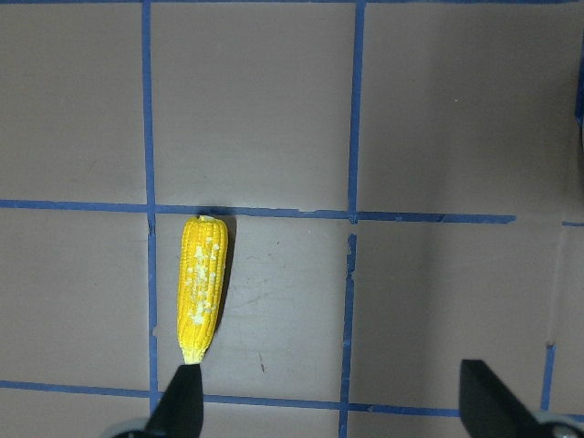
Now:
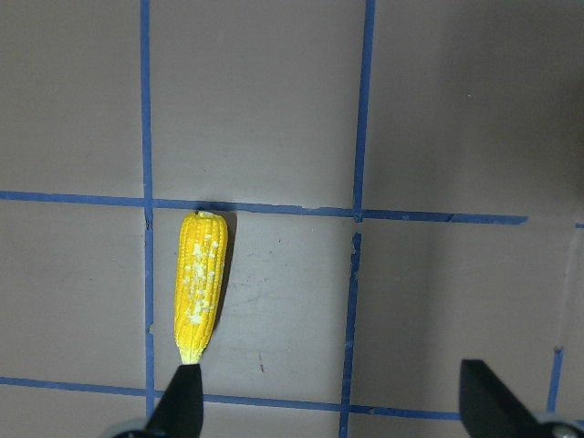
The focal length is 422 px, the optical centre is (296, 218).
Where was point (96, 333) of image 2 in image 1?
[101, 336]
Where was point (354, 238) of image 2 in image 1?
[349, 239]
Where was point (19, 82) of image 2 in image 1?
[27, 95]
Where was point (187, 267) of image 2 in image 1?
[189, 269]
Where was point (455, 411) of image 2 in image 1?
[454, 408]
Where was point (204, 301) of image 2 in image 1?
[206, 302]
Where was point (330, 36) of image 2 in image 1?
[323, 47]
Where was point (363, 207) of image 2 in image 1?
[357, 209]
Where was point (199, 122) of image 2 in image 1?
[199, 130]
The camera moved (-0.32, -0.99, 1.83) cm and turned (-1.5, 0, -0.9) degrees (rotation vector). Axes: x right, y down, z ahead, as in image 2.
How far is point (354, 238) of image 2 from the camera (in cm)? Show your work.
Match in image 1: (349, 239)
Lens distortion: small
Without the rotation = (349, 239) rotated by (1.5, 0, 0.9) degrees = (349, 229)
Shift in y = 229 − 238 = -9 px, too small to triangulate
Estimated depth ≈ 48.3 cm
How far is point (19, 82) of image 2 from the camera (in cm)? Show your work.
Match in image 1: (27, 95)
Lens distortion: small
Without the rotation = (27, 95) rotated by (1.5, 0, 0.9) degrees = (27, 79)
Shift in x = 27 − 19 = 8 px, too small to triangulate
Estimated depth ≈ 47.7 cm
